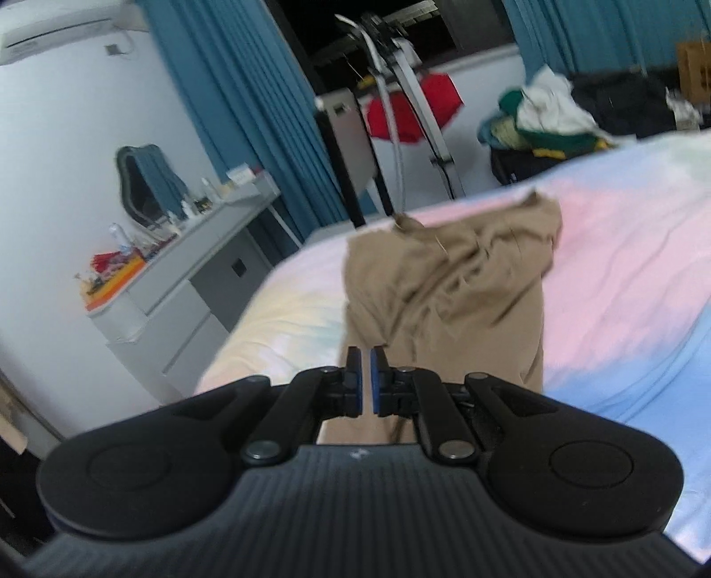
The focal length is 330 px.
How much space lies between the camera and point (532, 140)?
97.0cm

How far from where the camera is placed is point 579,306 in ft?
0.877

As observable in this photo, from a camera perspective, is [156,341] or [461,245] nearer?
[461,245]

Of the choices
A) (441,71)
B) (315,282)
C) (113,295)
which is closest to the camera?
(315,282)

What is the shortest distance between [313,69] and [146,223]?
1.294m

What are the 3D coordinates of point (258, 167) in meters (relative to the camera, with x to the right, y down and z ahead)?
(-0.638, -0.694, 1.903)

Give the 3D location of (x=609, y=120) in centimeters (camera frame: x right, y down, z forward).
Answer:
(80.4, -51.3, 75.0)

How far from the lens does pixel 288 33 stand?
1521 mm

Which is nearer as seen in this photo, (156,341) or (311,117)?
(156,341)

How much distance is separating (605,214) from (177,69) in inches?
90.67

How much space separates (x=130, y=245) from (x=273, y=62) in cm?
119.3

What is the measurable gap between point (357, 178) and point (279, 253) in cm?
127.2

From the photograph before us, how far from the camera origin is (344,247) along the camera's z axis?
56.1 cm

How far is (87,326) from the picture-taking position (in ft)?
3.355

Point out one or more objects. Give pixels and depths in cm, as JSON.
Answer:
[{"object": "garment", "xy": [467, 289], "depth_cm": 30.8}, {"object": "grey dresser", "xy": [178, 289], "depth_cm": 112.7}]

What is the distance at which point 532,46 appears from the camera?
1.042m

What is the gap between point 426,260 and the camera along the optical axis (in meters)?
0.347

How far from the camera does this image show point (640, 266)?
253 millimetres
